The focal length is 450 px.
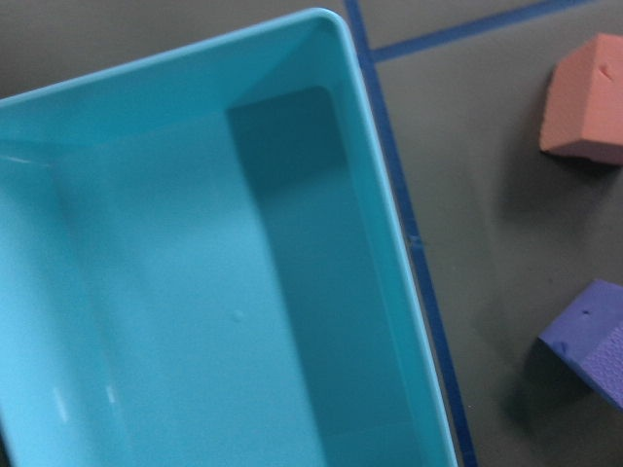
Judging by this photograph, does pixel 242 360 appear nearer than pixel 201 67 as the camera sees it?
No

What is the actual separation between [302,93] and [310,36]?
83mm

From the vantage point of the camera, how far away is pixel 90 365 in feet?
1.11

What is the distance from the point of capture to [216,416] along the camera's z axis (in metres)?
0.35

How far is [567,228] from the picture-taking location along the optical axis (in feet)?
1.07

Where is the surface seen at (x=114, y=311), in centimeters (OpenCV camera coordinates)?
(-15.2, 5.8, 34.9)

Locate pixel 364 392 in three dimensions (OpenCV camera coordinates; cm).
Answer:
(4.0, 11.9, 34.3)

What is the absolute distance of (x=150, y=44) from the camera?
0.33 m

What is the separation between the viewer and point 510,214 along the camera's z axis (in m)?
0.33

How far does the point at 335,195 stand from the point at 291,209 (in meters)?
0.03

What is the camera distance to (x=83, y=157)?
34.0cm

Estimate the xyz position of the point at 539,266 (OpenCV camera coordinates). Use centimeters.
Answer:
(16.6, 2.2, 33.0)

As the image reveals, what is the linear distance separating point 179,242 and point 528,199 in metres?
0.26

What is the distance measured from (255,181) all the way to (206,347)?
132mm

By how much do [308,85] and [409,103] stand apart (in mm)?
74

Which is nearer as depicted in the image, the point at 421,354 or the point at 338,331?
the point at 421,354

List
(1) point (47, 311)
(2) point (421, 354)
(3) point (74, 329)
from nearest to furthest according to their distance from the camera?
1. (2) point (421, 354)
2. (1) point (47, 311)
3. (3) point (74, 329)

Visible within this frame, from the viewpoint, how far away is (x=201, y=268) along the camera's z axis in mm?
342

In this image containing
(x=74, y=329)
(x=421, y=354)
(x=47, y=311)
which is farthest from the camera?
(x=74, y=329)

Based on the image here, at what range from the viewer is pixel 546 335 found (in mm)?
328

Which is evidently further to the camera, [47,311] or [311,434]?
[311,434]

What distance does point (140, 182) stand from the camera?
0.34 metres

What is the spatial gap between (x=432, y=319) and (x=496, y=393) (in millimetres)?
74
